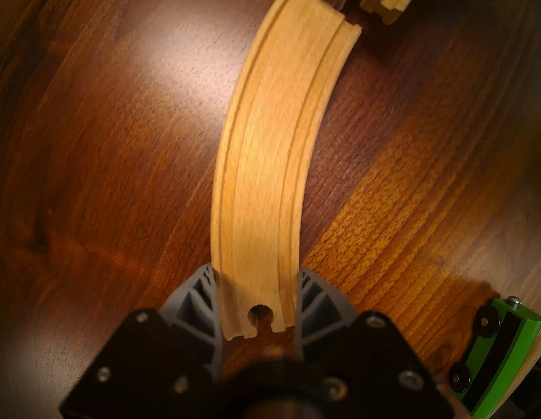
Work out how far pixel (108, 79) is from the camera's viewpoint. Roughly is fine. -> 11 cm, roughly.
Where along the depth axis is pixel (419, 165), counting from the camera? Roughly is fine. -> 12 cm from the camera.
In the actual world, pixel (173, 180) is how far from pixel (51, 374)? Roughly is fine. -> 17 cm or so.
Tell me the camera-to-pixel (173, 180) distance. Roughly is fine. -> That's 11 cm.
